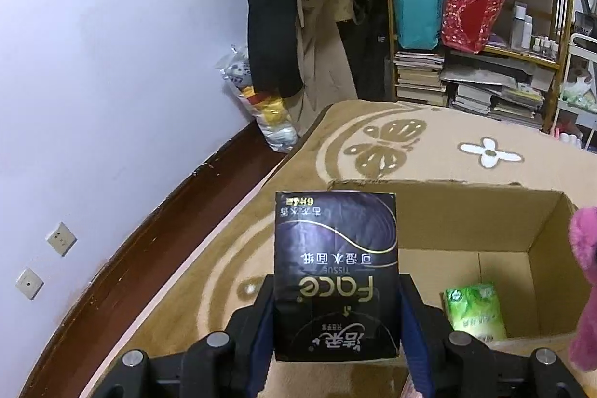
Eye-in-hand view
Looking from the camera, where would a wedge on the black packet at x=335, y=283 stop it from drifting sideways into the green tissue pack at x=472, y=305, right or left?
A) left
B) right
B

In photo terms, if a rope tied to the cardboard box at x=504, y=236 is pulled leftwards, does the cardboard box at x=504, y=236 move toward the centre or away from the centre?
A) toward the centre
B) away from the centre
A

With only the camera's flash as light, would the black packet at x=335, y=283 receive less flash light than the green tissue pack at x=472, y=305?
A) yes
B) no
B

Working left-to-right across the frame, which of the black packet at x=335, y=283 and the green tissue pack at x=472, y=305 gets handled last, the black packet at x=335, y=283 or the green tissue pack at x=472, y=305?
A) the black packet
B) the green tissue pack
B

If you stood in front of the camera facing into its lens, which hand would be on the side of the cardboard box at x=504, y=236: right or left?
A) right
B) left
B

